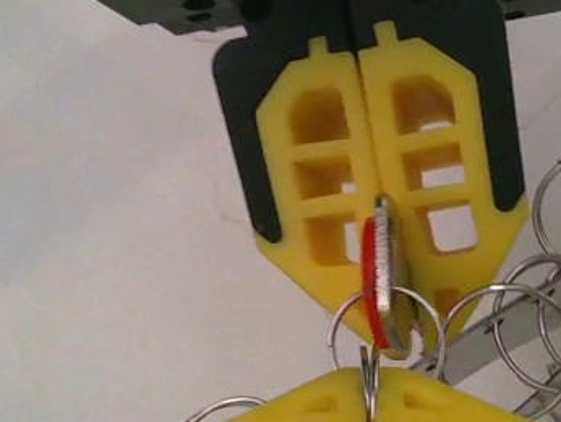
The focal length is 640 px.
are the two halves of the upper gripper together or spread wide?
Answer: Close together
How far from the camera would you say the surface at (537, 26) is? In mm, please.
Answer: 268mm
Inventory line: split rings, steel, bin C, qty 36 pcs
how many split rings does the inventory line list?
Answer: It lists 36 pcs.
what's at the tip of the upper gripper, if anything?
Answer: A thin, flat silver piece with a red side, seen nearly edge-on.
what is distance of the surface at (60, 153) to the camera
In mm, please.
Answer: 417mm
What depth would a depth sensor at the camera report for the surface at (10, 366)? In mm, please.
Answer: 375mm
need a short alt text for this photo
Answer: Two yellow grippers and several thin metal rings against a pale background.
Tell me the distance from the viewpoint to the spot located at (375, 254). In mm, please.
Answer: 105mm
